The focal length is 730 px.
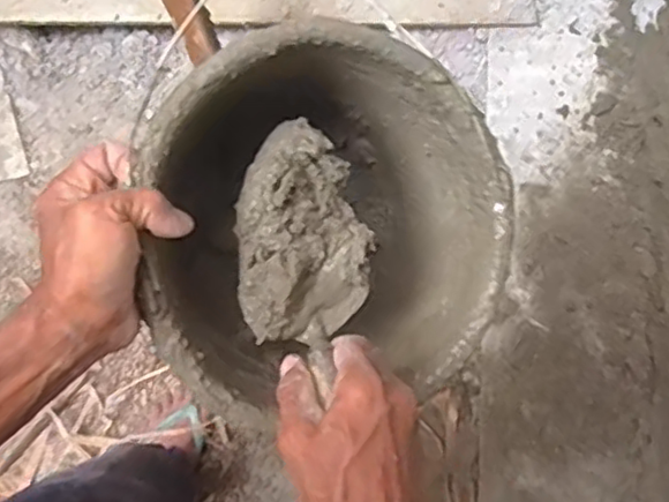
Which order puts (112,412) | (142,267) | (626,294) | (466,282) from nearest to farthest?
(142,267)
(466,282)
(626,294)
(112,412)

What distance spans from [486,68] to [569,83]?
167 millimetres

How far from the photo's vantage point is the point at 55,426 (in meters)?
1.437

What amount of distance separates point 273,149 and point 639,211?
38.09 inches

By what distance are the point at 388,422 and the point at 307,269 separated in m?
0.134

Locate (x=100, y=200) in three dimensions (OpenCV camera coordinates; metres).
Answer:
(-0.137, -0.031, 0.443)

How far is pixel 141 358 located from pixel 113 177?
1.012m

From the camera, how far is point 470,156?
554 mm

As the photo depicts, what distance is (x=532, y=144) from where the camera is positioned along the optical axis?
1.375 metres

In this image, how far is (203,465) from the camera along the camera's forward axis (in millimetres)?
1381

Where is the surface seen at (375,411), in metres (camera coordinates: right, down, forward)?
(0.025, 0.095, 0.442)

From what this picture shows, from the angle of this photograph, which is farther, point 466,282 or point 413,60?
point 466,282

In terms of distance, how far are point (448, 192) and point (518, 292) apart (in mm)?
782

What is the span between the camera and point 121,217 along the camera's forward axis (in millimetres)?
444

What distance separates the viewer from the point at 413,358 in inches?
22.85

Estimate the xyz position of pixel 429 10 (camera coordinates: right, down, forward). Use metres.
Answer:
(0.191, -0.482, 1.422)

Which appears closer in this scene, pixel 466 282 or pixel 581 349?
pixel 466 282

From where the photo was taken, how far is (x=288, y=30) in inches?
19.44

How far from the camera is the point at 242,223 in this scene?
522 millimetres

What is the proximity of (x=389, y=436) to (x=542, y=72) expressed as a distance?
112.2 cm

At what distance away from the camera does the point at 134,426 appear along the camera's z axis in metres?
1.434

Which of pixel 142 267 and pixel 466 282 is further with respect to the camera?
pixel 466 282

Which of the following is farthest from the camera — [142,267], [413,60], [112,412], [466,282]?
[112,412]
